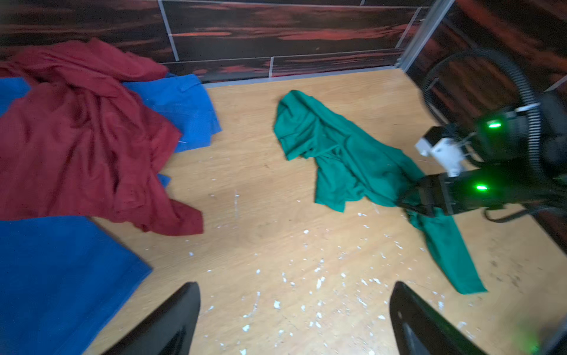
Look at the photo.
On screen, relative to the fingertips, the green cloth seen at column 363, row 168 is higher.
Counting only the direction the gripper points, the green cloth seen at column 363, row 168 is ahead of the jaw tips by 0.33 m.
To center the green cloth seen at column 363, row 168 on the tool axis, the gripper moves 0.17 m to the right and 0.09 m down.
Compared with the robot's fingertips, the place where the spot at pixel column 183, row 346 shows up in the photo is lower.
